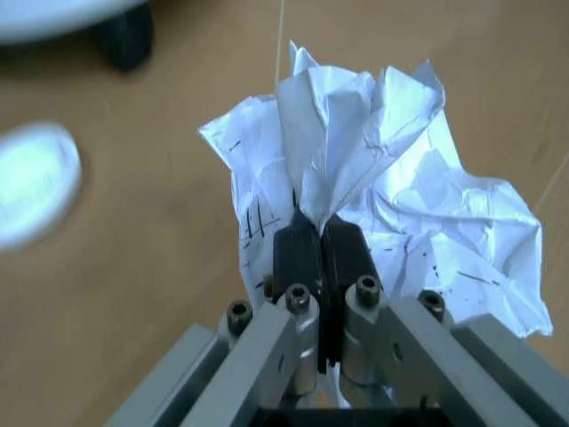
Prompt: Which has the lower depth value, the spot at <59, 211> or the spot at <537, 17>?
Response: Closer: the spot at <59, 211>

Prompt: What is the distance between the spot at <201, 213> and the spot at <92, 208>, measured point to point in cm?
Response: About 10.1 centimeters, straight-line.

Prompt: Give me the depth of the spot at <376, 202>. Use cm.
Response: It's 14.1 centimeters away.

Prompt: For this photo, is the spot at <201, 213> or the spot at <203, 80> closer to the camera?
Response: The spot at <201, 213>, I think.

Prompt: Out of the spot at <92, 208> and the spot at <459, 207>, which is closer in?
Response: That would be the spot at <459, 207>.

